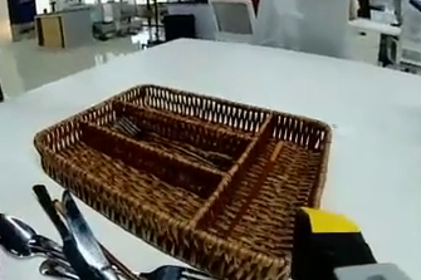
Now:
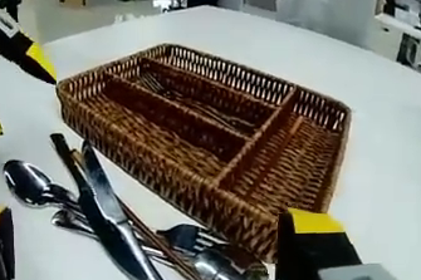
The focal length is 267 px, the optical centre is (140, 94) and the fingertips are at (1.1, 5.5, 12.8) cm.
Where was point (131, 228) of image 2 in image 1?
[115, 272]
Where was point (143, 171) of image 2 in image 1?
[123, 216]
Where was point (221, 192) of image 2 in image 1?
[199, 233]
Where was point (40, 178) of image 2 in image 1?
[25, 230]
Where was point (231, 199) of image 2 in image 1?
[209, 238]
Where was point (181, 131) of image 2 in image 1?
[159, 172]
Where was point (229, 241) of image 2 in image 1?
[214, 277]
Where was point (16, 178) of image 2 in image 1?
[2, 231]
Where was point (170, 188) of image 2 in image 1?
[150, 232]
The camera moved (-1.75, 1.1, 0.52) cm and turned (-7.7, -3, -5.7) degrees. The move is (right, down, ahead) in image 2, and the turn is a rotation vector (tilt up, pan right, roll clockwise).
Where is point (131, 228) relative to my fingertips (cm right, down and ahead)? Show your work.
Same point in image 1: (115, 272)
Lens distortion: too large to triangulate
Depth by eye ≈ 21.5 cm
Right of the camera ≈ -0.8 cm
Down from the camera ≈ 11.8 cm
From the fingertips = (right, down, depth) − fingertips = (-0.8, 11.8, 21.5) − (1.1, 5.5, 12.8) = (-1.9, 6.3, 8.7) cm
Between the fingers? no
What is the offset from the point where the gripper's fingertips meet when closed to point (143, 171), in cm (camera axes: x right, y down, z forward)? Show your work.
Same point in image 1: (123, 216)
Lens distortion: too large to triangulate
Depth by eye ≈ 26.3 cm
Right of the camera ≈ 0.3 cm
Down from the camera ≈ 7.8 cm
From the fingertips = (right, down, depth) − fingertips = (0.3, 7.8, 26.3) − (1.1, 5.5, 12.8) = (-0.8, 2.3, 13.5) cm
Between the fingers? no
